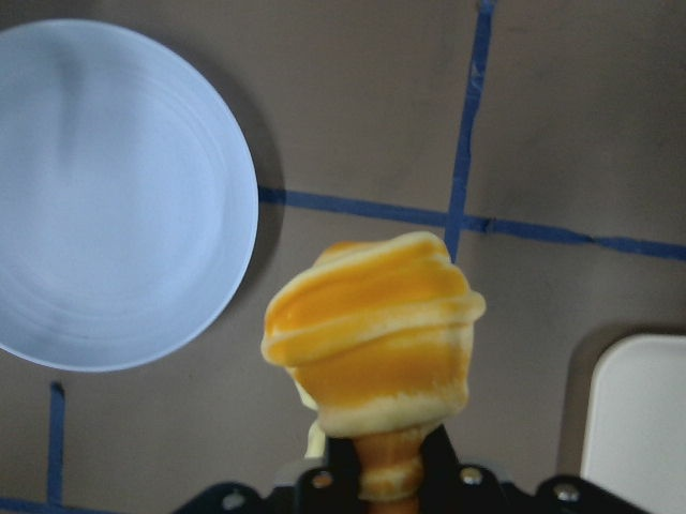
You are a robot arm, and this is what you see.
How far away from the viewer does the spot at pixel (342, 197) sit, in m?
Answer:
0.321 meters.
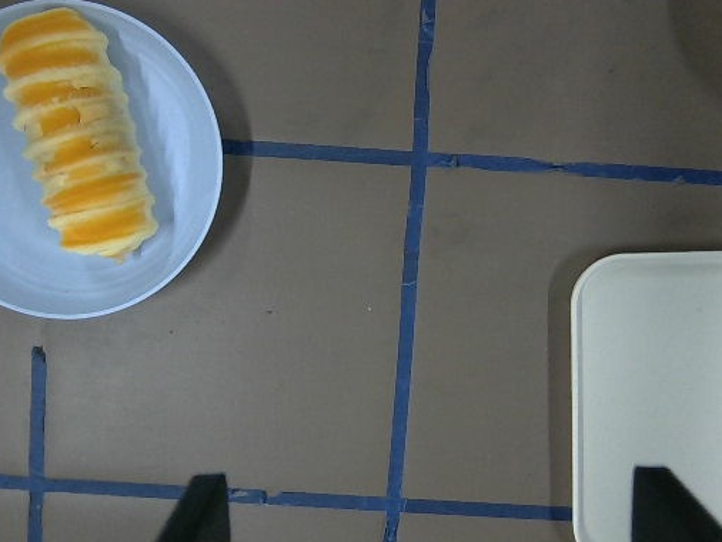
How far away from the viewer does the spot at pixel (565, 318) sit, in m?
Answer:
0.449 meters.
